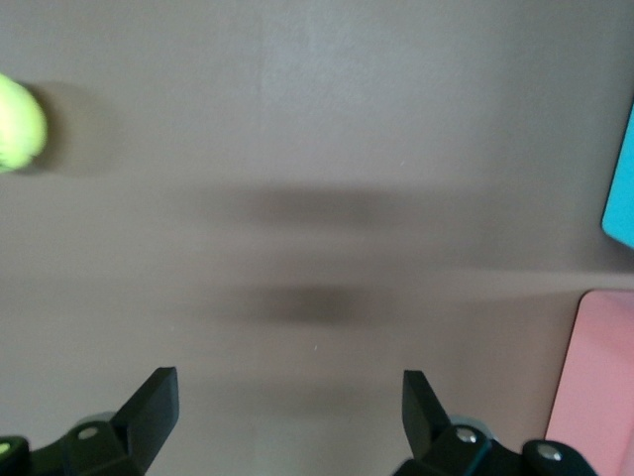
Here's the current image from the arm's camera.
In the comparison between the spot at (433,360) and the spot at (495,142), the closer to the camera is the spot at (495,142).
From the viewpoint of this photo, the spot at (258,311) is 328 mm away.
From the lens, the spot at (44,219) is about 308 mm away.
The z-distance from the camera to the spot at (169,30) is 268 mm.
The estimated depth of the spot at (547,331) from the camera is 329 mm.
Measured in 3D, the distance from the spot at (44,219) to the spot at (169,30) is 181 mm.
